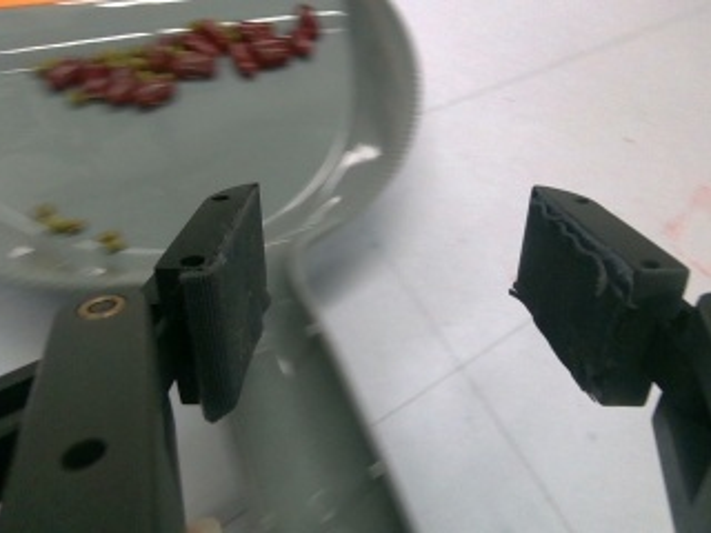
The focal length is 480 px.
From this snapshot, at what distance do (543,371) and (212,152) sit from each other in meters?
0.14

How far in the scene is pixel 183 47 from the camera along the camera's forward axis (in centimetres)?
18.8

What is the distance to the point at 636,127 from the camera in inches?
8.67

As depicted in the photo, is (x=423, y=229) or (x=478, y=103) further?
(x=478, y=103)

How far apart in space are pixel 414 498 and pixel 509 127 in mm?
151

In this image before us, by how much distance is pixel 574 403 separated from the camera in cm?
15.6

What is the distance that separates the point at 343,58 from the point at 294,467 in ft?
0.52

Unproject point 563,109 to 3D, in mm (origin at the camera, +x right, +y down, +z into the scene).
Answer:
(94, -71, 215)

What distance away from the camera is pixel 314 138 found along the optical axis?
182 mm

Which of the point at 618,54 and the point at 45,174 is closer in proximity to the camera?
the point at 45,174

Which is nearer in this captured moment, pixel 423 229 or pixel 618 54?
pixel 423 229

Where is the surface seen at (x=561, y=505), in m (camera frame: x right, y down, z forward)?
(0.061, 0.071, 0.141)

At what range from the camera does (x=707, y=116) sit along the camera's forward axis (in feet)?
0.77

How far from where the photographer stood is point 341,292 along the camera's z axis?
157 millimetres

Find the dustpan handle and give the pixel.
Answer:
(323, 445)

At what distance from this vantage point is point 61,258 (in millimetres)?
144

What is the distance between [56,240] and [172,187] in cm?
3.8

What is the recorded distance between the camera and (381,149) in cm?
18.5
